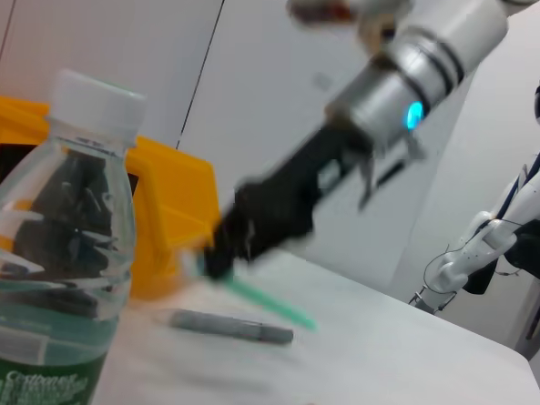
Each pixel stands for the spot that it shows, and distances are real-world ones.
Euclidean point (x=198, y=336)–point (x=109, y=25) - 0.405m
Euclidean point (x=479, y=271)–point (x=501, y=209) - 0.246m
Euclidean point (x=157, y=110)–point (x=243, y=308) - 0.400m
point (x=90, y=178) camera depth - 0.192m
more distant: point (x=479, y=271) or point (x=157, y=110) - Point (x=479, y=271)
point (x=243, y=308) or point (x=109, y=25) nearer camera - Point (x=243, y=308)
